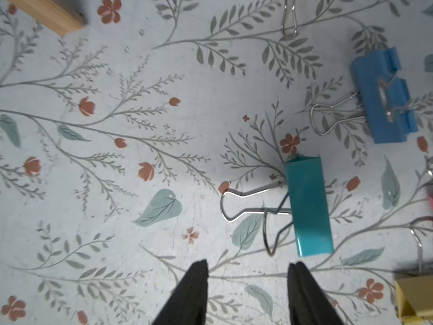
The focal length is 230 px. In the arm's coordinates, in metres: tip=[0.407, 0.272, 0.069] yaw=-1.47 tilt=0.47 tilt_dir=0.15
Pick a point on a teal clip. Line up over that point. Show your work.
Teal clip: pixel (308, 205)
Going straight down, the gripper lands at: (254, 225)
Offset right in the image ≈ 0.030 m
Offset up in the image ≈ 0.019 m
Image right, in the arm's axes = (cos(yaw), sin(yaw)) = (cos(-1.47), sin(-1.47)) = (0.101, -0.995)
Image up, in the arm's axes = (-sin(yaw), cos(yaw)) = (0.995, 0.101)
Move = offset right * image right + offset up * image up = 0.030 * (0.101, -0.995) + 0.019 * (0.995, 0.101) = (0.022, -0.028) m
Goal = tip + move = (0.407, 0.272) + (0.022, -0.028) = (0.429, 0.244) m
Length of the move = sqrt(0.022^2 + (-0.028)^2) = 0.036 m
Lined up before moving (within 0.02 m)? 0.036 >= 0.02, so no
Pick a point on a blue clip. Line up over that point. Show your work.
Blue clip: pixel (382, 100)
Going straight down, the gripper lands at: (254, 225)
Offset right in the image ≈ 0.077 m
Offset up in the image ≈ 0.076 m
Image right, in the arm's axes = (cos(yaw), sin(yaw)) = (cos(-1.47), sin(-1.47)) = (0.101, -0.995)
Image up, in the arm's axes = (-sin(yaw), cos(yaw)) = (0.995, 0.101)
Move = offset right * image right + offset up * image up = 0.077 * (0.101, -0.995) + 0.076 * (0.995, 0.101) = (0.083, -0.069) m
Goal = tip + move = (0.407, 0.272) + (0.083, -0.069) = (0.490, 0.203) m
Length of the move = sqrt(0.083^2 + (-0.069)^2) = 0.108 m
Lined up before moving (within 0.02 m)? 0.108 >= 0.02, so no
